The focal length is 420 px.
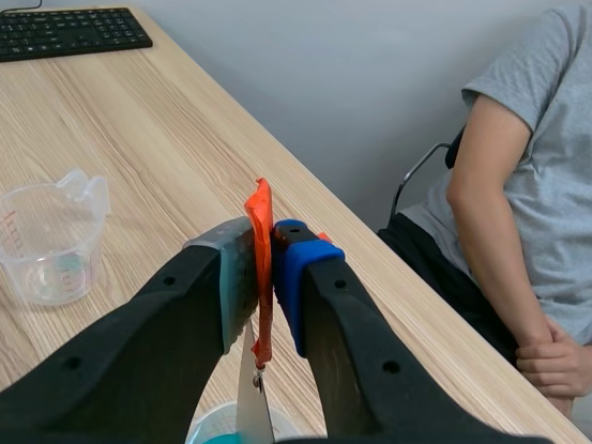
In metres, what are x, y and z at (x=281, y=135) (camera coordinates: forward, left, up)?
(1.032, 0.036, 0.213)

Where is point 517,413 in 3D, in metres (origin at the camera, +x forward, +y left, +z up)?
(0.439, -0.239, -0.207)

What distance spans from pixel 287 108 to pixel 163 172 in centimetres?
49.2

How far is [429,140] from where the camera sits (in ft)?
3.344

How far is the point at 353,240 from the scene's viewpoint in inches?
21.83

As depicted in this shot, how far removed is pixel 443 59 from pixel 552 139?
1.008 feet

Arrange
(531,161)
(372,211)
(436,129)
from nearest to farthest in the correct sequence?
(531,161) → (436,129) → (372,211)

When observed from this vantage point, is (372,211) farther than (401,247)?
Yes

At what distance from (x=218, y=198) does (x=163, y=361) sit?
0.479 meters

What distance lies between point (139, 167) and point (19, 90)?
0.224m

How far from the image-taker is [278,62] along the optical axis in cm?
90.1

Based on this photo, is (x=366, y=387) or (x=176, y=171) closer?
(x=366, y=387)

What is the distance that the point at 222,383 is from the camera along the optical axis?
394 millimetres

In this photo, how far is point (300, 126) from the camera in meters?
1.012

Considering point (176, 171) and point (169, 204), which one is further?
point (176, 171)

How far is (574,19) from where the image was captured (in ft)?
2.190

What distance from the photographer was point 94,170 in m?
0.532

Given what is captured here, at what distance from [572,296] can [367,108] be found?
567mm

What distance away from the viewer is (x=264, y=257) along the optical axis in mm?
117

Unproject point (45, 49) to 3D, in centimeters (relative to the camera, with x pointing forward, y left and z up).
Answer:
(65.5, 38.9, 26.8)

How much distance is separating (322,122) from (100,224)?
2.318 feet

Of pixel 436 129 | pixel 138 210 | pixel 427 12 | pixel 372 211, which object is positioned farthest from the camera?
pixel 372 211

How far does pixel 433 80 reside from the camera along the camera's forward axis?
2.981 ft
